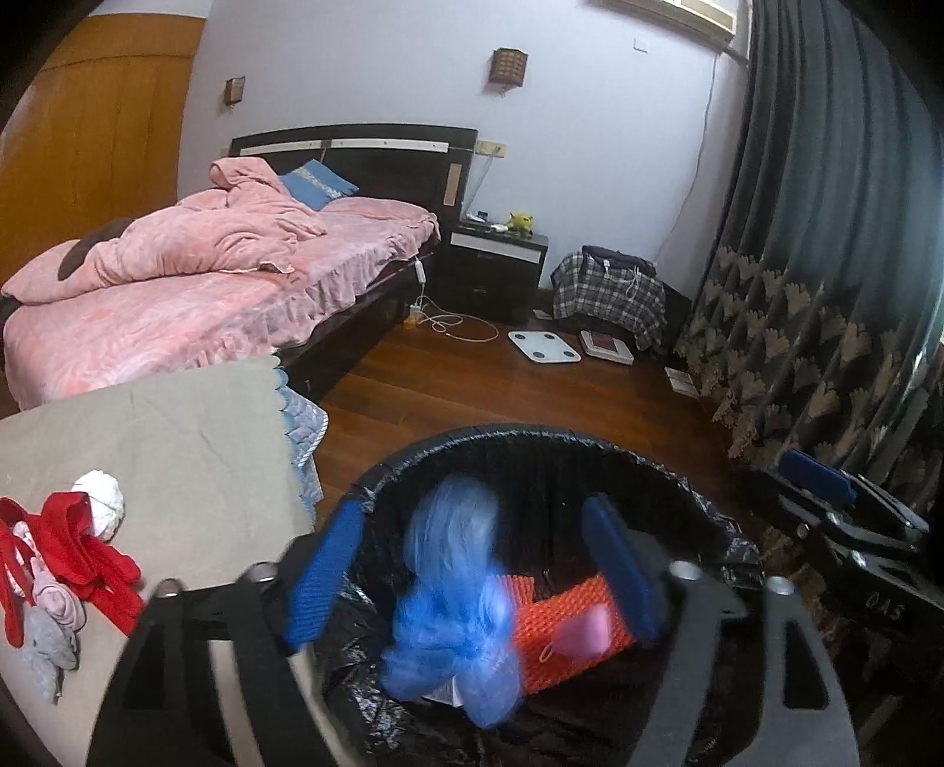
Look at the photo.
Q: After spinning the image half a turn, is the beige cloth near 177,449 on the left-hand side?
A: No.
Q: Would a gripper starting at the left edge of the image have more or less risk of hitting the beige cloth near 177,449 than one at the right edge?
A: More.
